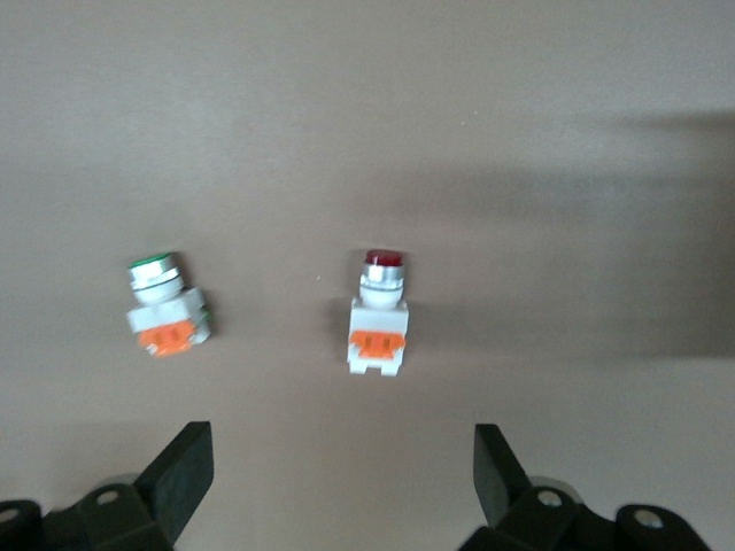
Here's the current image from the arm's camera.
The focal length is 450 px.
What's the vertical misalignment between the gripper heading and the red cap, seen in the wrist cam? [cm]
Answer: 6.6 centimeters up
By how much, and which way, is the red cap off to the side of the gripper? [cm]
Answer: 1.5 centimeters to the right
How far is the red cap from me, looking through this camera? [cm]
Answer: About 28.7 centimeters
